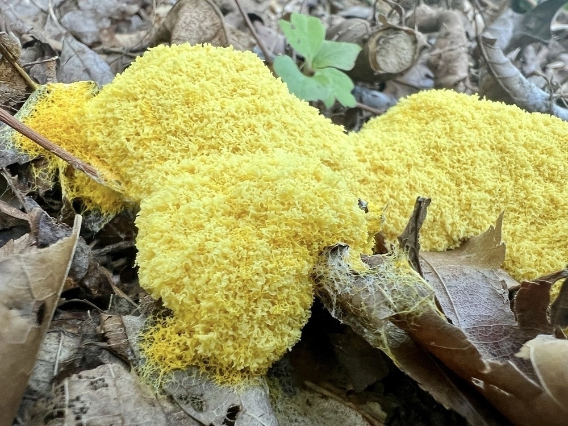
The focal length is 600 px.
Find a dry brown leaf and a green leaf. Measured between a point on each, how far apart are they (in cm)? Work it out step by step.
Dry brown leaf: at (478, 294), depth ≈ 16.0 cm
Green leaf: at (301, 81), depth ≈ 20.4 cm
Offset across the image ≈ 8.0 cm
Depth offset = 20.4 - 16.0 = 4.4 cm
Distance = √(offset across the image² + depth offset²) = √(8.0² + 4.4²) = 9.1 cm
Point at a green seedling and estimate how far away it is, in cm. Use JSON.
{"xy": [317, 63], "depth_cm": 22.5}
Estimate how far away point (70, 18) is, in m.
0.25
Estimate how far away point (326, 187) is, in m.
0.15
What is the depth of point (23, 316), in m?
0.14
